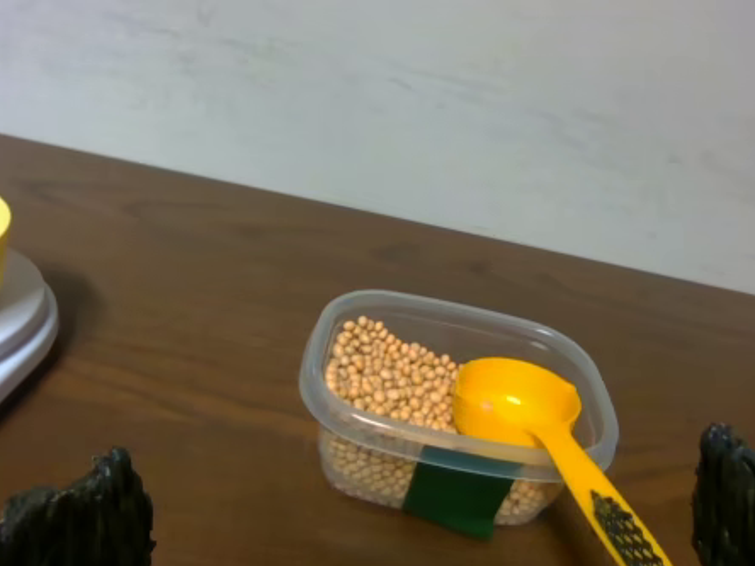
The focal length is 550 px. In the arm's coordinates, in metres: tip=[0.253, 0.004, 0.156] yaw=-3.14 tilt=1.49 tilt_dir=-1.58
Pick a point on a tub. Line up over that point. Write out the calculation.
Tub: at (335, 332)
Going straight down, the gripper lands: below the image
Error right in the image ~ -0.022 m
Error up in the image ~ 0.189 m
Image right, in the arm's axes = (cos(yaw), sin(yaw)) = (cos(-3.14), sin(-3.14)) = (-1.000, -0.002)
Image up, in the arm's axes = (-sin(yaw), cos(yaw)) = (0.002, -1.000)
Move = error right * image right + error up * image up = -0.022 * (-1.000, -0.002) + 0.189 * (0.002, -1.000) = (0.022, -0.189) m
Goal = tip + move = (0.253, 0.004) + (0.022, -0.189) = (0.275, -0.185) m
Distance to move = sqrt(0.022**2 + (-0.189)**2) = 0.190 m
Lined up before the move (within 0.02 m)? 0.190 >= 0.02, so no
